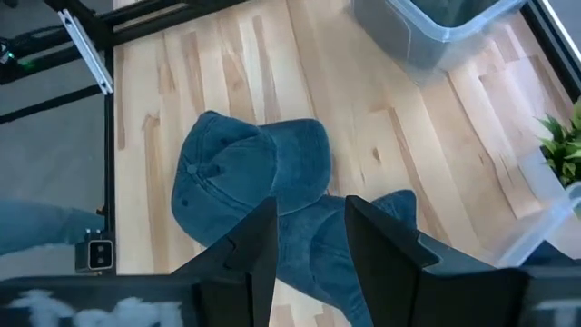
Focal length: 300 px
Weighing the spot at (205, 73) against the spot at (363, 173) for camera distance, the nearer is the spot at (363, 173).
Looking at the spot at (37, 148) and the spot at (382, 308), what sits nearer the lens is the spot at (382, 308).
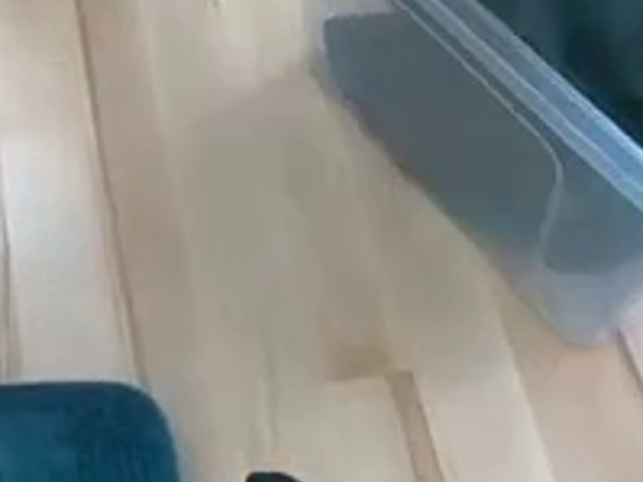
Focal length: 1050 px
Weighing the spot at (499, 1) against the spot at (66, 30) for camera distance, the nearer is the spot at (499, 1).
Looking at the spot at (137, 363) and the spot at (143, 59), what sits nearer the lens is the spot at (137, 363).
